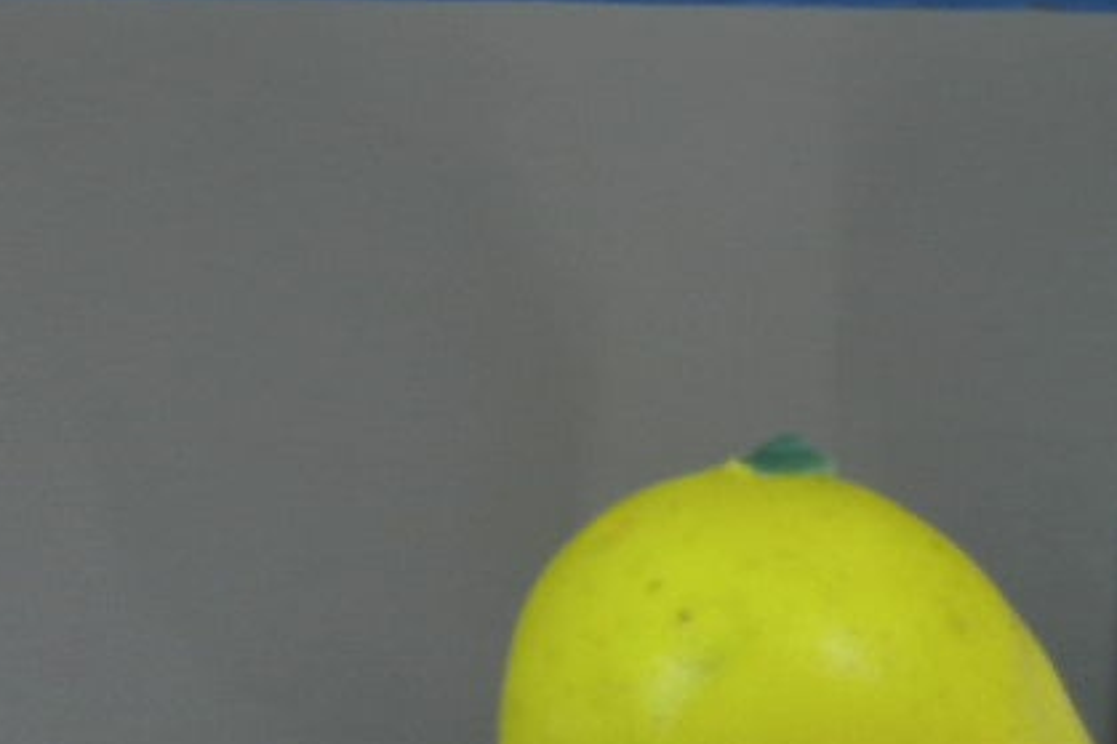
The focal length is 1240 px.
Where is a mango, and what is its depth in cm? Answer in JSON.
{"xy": [793, 665], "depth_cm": 11.7}
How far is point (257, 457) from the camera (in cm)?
22.7
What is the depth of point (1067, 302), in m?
0.244
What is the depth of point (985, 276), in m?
0.240
